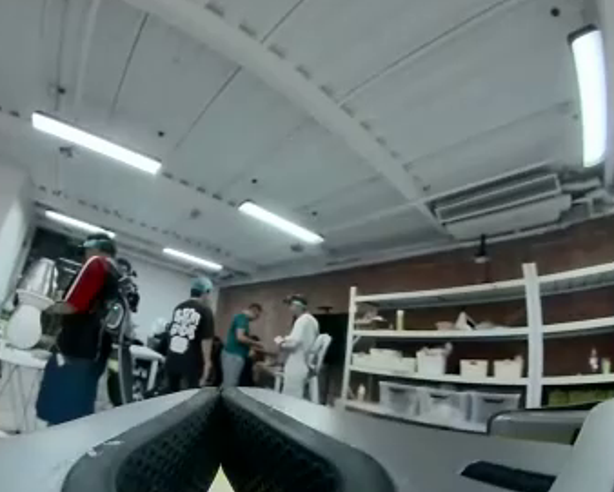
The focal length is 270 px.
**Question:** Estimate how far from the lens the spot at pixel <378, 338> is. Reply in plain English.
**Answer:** The spot at pixel <378, 338> lies at roughly 11.4 ft from the camera.

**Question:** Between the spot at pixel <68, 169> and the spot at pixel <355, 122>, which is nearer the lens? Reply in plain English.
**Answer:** Between the spot at pixel <355, 122> and the spot at pixel <68, 169>, the one closer to the camera is the spot at pixel <355, 122>.

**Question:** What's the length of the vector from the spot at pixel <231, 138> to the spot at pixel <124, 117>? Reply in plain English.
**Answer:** The spot at pixel <231, 138> and the spot at pixel <124, 117> sit about 3.5 ft from each other.

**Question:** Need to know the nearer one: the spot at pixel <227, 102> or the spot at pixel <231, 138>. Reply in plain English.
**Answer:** Out of the spot at pixel <227, 102> and the spot at pixel <231, 138>, closest to the camera is the spot at pixel <227, 102>.

